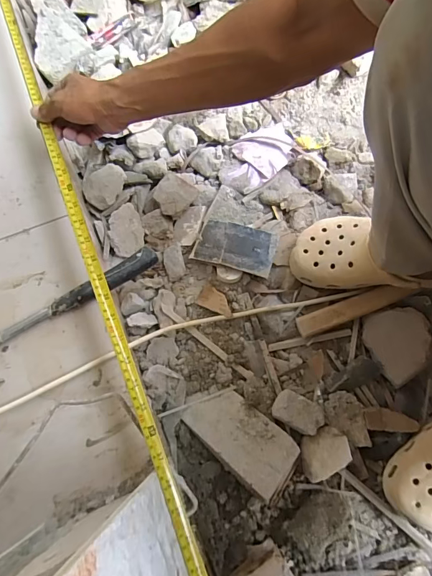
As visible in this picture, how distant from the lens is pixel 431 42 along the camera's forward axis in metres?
0.157

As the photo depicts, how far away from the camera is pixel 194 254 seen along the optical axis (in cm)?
59.0

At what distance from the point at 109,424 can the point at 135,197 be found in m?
0.343

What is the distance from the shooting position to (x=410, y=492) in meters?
0.478

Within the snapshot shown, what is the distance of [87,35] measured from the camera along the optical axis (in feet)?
2.384

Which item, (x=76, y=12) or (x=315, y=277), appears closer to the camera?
(x=315, y=277)

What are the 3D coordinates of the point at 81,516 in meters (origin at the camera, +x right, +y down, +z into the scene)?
(-0.142, 0.240, 0.452)

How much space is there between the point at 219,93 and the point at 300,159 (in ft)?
0.815

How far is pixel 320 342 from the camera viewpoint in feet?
1.870

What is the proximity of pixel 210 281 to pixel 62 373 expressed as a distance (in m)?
0.232

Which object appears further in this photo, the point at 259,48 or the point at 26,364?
the point at 26,364

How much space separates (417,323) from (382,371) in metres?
0.081

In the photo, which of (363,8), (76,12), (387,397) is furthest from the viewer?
(76,12)

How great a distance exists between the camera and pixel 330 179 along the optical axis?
61.4cm

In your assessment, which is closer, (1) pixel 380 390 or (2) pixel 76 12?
(1) pixel 380 390

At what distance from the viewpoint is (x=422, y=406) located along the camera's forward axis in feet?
1.763

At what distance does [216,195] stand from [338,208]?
200mm

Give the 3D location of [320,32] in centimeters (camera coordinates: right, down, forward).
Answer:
(8.8, -21.5, 30.3)

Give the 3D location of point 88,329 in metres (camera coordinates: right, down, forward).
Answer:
(-0.163, 0.051, 0.522)

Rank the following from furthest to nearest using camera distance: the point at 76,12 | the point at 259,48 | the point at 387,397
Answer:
the point at 76,12 > the point at 387,397 > the point at 259,48

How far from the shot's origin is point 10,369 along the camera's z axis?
514 mm

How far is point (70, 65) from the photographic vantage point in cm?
69.5

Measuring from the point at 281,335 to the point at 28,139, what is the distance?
494 millimetres
